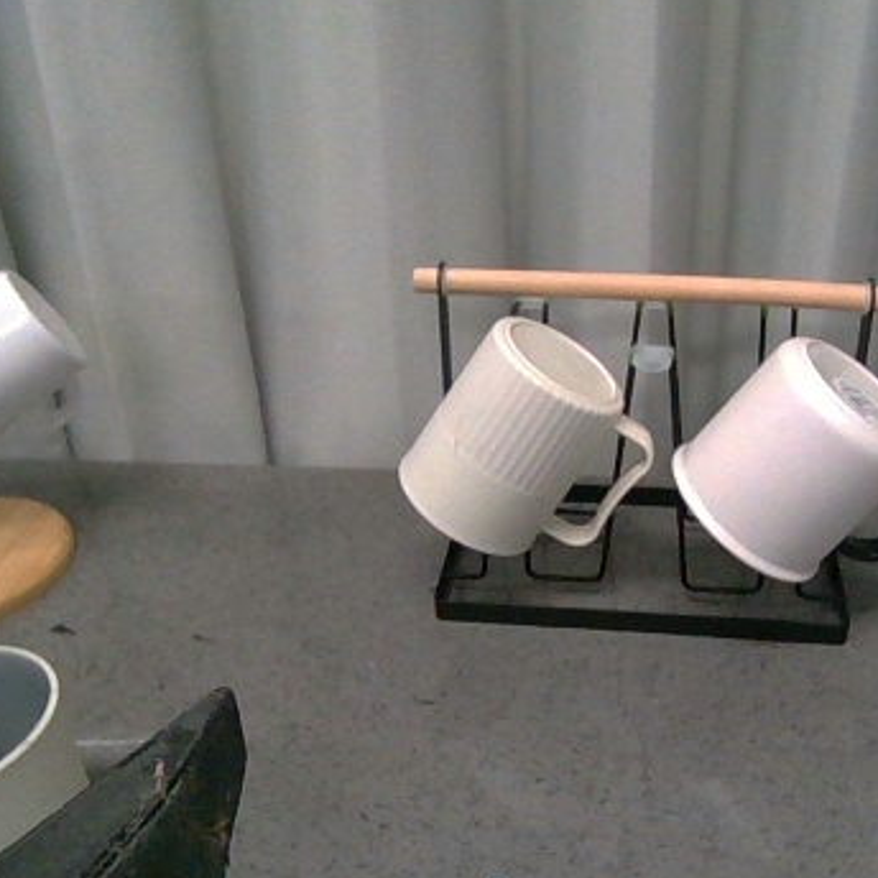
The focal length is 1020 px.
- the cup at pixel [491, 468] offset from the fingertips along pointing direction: 35.0 cm
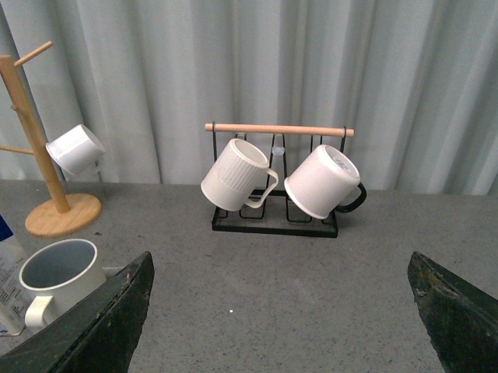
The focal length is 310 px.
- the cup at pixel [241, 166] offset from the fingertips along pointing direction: 35.1 cm
